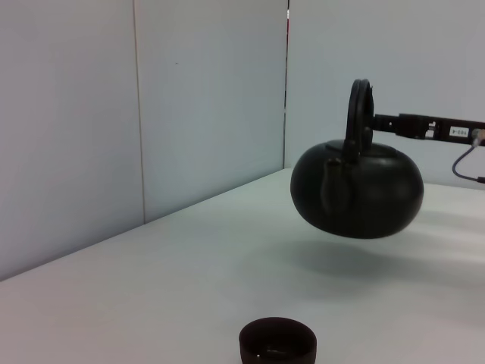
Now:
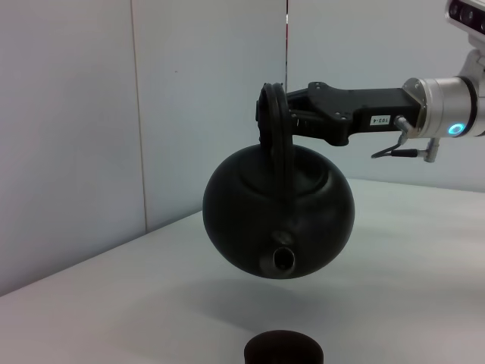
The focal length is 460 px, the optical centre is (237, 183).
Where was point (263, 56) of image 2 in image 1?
[265, 53]
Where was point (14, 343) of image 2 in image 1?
[9, 325]
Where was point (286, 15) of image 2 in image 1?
[290, 14]
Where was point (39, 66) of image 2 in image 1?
[44, 54]
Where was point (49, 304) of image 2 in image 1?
[46, 289]
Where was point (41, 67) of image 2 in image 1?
[45, 55]
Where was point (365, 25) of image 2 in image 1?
[368, 26]
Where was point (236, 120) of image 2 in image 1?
[237, 116]
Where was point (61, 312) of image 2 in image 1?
[57, 297]
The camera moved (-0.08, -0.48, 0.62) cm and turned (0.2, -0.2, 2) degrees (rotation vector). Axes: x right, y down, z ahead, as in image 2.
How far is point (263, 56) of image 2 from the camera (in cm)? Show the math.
Match in image 1: (265, 53)
Lens distortion: small
Without the rotation = (265, 53) rotated by (-0.2, 0.2, -2) degrees = (262, 54)
Disparity in y = 54 − 56 = -2 px, too small to triangulate
Estimated depth ≈ 83.9 cm
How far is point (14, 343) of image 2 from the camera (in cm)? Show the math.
Match in image 1: (9, 325)
Lens distortion: small
Without the rotation = (9, 325) rotated by (-0.2, 0.2, -2) degrees = (16, 334)
Disparity in y = 334 − 343 = -9 px, too small to triangulate
Estimated depth ≈ 37.8 cm
